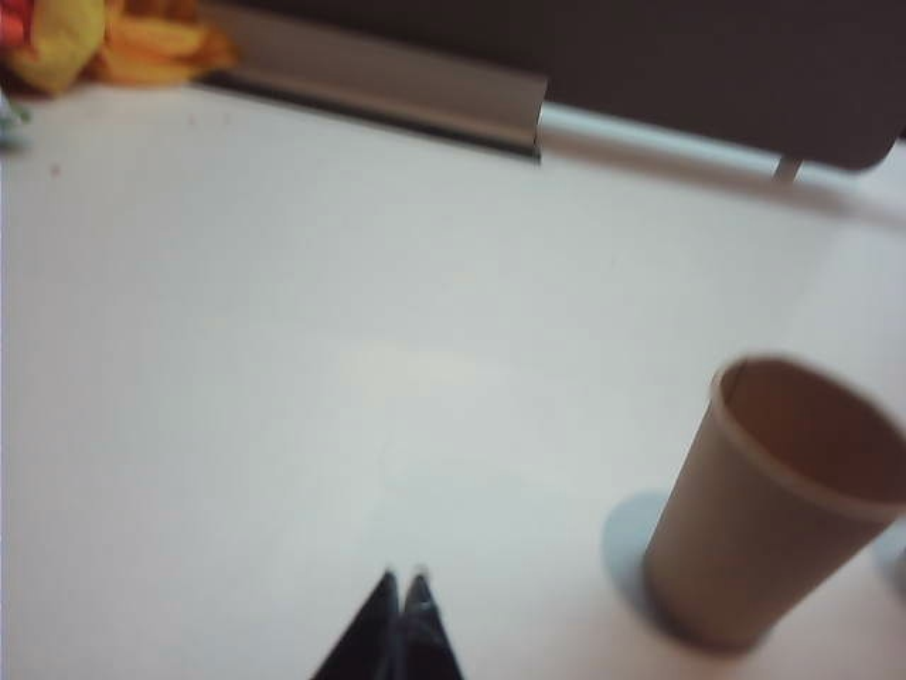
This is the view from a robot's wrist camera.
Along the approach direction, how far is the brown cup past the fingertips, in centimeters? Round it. 9
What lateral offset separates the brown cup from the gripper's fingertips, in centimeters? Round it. right by 10
